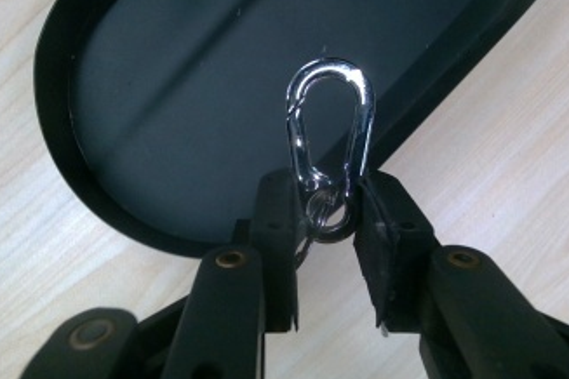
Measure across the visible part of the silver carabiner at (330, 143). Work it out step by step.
Actual span ≈ 5.0 cm
Opposite edges: (330, 59), (330, 240)
Apparent span = 240 − 59 = 181 px
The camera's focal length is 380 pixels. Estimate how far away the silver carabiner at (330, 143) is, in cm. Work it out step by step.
Depth = focal length × actual span / apparent span = 380 × 5.0 / 181 = 10.5 cm
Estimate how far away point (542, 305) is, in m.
0.24
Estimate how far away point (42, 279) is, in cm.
19.0
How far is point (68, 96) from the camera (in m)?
0.18
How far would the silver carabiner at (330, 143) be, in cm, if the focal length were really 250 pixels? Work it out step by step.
Depth = focal length × actual span / apparent span = 250 × 5.0 / 181 = 6.9 cm
